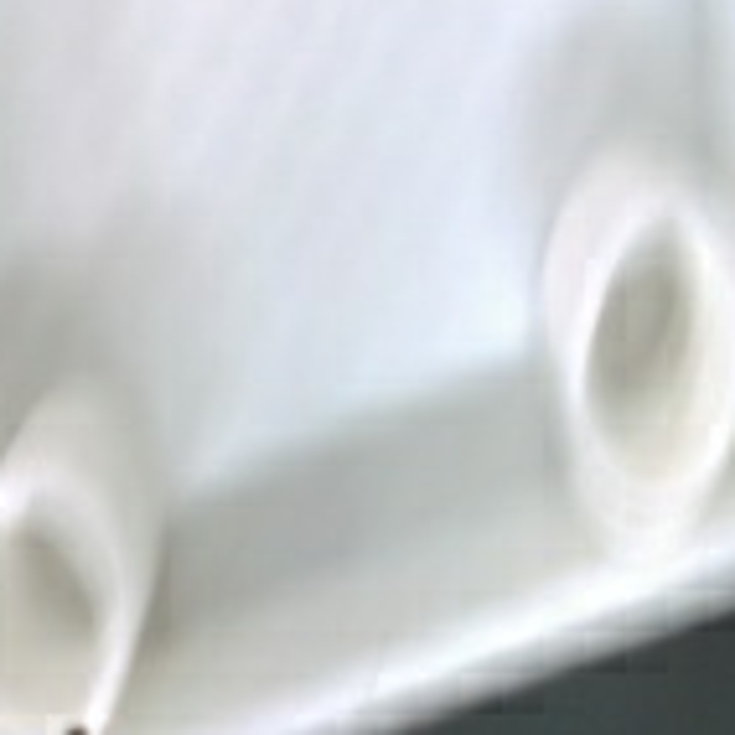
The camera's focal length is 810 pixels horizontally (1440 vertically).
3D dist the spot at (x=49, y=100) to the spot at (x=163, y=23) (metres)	0.023
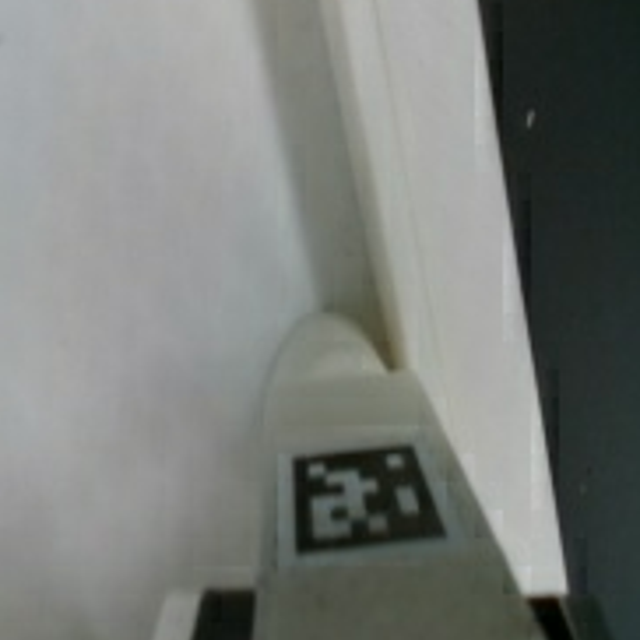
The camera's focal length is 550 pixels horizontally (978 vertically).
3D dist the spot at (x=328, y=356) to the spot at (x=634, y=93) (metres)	0.099
